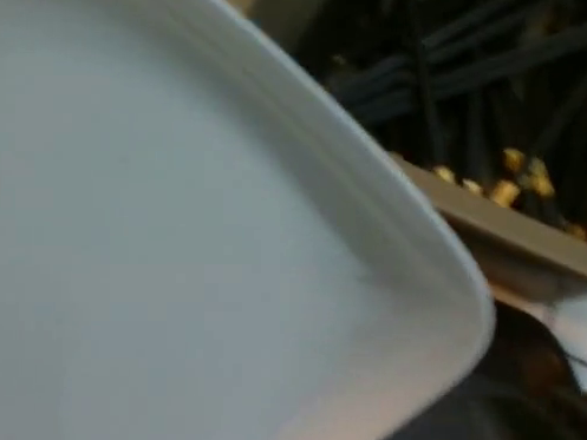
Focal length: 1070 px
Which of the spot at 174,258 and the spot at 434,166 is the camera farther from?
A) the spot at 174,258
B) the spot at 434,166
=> B) the spot at 434,166
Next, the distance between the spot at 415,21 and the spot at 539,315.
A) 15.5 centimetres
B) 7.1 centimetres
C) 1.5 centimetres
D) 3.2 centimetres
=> A) 15.5 centimetres
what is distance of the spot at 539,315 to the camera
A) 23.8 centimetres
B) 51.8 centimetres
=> B) 51.8 centimetres
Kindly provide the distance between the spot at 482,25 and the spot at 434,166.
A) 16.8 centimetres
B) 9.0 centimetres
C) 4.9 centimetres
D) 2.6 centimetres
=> B) 9.0 centimetres
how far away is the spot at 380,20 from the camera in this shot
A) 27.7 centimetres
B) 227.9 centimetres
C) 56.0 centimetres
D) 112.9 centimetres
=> C) 56.0 centimetres
